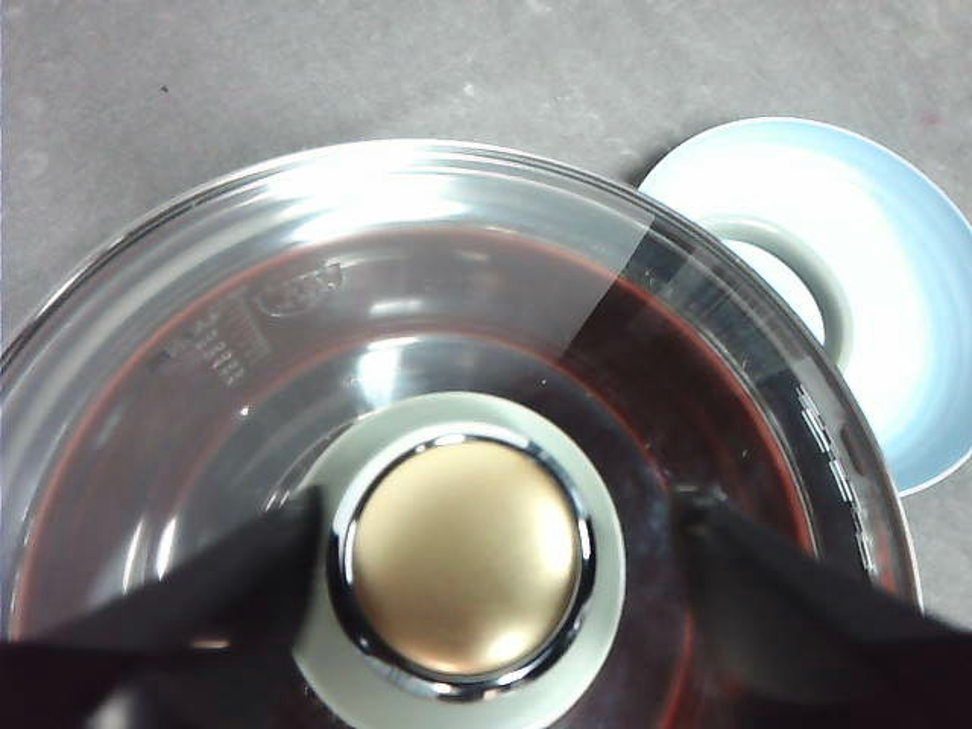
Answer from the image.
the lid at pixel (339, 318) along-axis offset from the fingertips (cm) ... 8.6
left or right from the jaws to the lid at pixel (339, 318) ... left
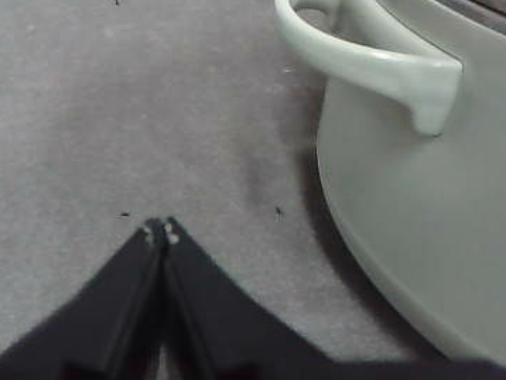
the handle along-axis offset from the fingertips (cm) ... 5.5
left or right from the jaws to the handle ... right
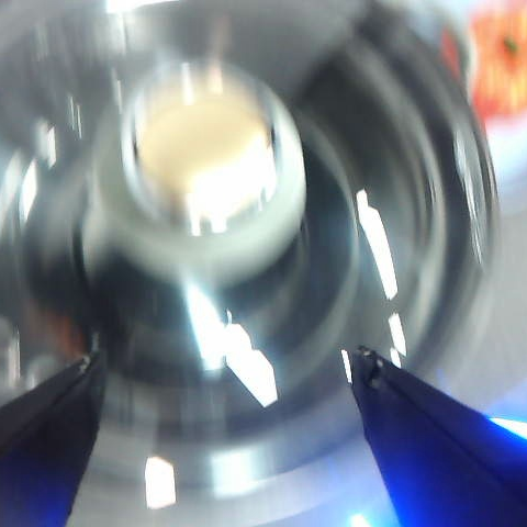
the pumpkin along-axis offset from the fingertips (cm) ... 21.3
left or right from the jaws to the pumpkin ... right
